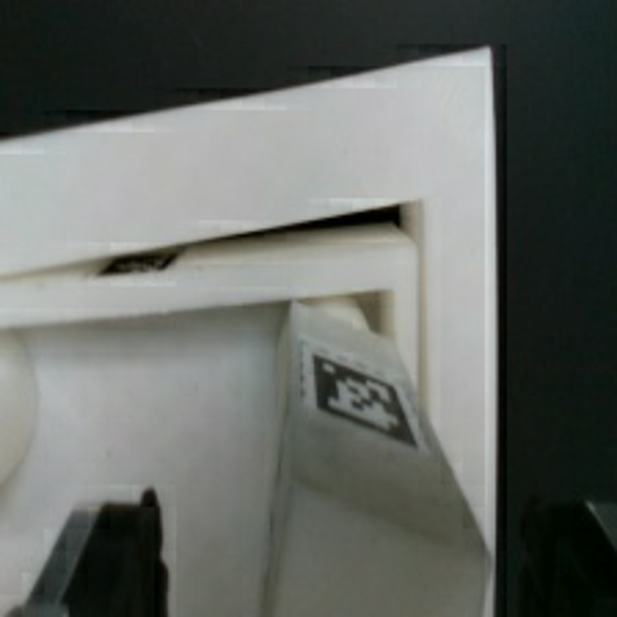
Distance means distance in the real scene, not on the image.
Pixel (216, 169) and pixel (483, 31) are 3.6in apart.
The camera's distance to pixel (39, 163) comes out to 4.5in.
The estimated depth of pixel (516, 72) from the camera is 5.7in.
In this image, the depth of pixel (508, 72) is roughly 5.7in.
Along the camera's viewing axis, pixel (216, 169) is 4.6in out.
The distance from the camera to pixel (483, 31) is 5.6in.
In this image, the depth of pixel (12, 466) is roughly 5.6in.
